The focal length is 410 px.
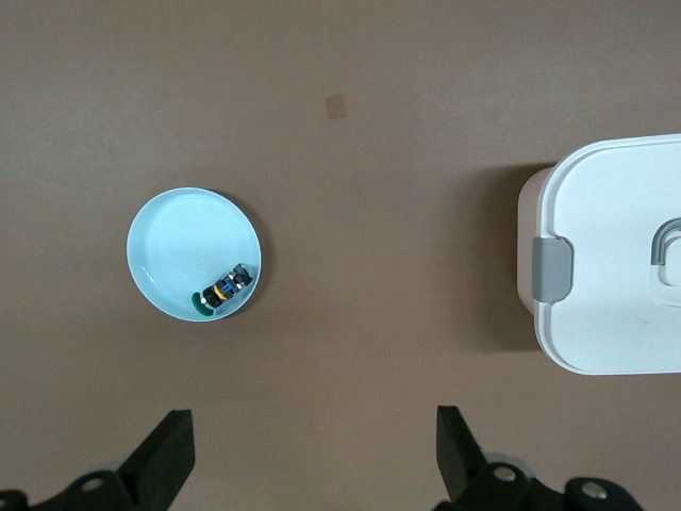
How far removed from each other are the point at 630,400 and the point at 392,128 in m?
0.512

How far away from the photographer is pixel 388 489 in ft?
2.071

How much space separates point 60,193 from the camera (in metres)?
0.563

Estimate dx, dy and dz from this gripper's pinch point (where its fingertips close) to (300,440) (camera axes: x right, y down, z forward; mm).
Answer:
(-55, 210, 457)

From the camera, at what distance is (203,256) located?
22.46 inches

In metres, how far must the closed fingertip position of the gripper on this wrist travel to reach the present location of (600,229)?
0.353

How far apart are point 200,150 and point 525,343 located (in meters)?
0.515

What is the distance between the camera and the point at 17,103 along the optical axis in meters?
0.541

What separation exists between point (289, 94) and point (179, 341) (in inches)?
14.89

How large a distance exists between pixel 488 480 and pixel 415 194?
46.5cm

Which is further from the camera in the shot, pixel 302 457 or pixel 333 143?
pixel 302 457

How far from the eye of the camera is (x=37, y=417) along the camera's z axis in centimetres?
63.4

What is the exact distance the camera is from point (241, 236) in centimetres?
56.2

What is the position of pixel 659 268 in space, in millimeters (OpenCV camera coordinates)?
(307, 8, 398)

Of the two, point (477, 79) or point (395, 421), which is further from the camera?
point (395, 421)

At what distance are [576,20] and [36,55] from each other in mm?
677

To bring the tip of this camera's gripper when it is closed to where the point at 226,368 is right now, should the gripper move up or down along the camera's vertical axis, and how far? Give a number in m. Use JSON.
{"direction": "down", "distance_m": 0.097}

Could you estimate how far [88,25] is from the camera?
1.700ft

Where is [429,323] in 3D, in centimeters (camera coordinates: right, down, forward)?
(11.9, 8.8, 57.5)

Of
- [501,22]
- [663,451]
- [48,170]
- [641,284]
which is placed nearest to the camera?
[641,284]

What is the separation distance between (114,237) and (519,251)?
1.793 feet

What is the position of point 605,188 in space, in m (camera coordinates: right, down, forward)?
(0.245, -0.066, 0.382)

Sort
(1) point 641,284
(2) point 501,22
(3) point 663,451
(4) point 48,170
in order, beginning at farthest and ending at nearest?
1. (3) point 663,451
2. (4) point 48,170
3. (2) point 501,22
4. (1) point 641,284

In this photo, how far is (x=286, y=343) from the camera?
59.1cm

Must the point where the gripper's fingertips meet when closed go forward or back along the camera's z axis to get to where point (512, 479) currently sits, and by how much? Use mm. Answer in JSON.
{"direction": "back", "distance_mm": 64}

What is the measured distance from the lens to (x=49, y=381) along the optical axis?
2.039ft

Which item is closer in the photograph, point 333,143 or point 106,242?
point 333,143
